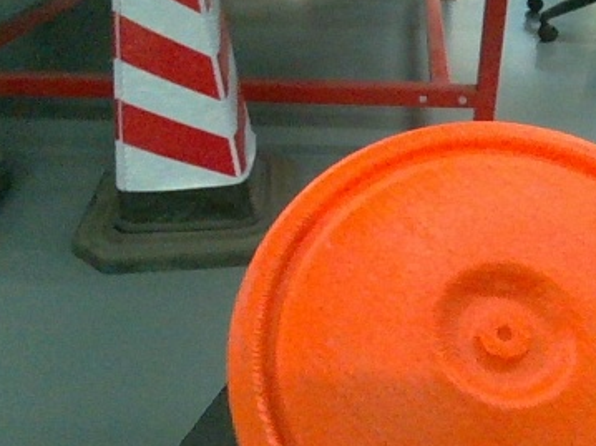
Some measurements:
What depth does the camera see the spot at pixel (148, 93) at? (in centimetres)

Maybe 105.0 centimetres.

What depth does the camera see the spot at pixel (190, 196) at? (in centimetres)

Maybe 112.4 centimetres.

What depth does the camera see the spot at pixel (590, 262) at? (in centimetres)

Maybe 6.0 centimetres.

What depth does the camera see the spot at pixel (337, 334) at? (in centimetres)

Maybe 6.4 centimetres.

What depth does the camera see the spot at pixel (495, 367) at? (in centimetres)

Maybe 6.2 centimetres.

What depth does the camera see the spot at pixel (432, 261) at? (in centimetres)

Maybe 6.2 centimetres.

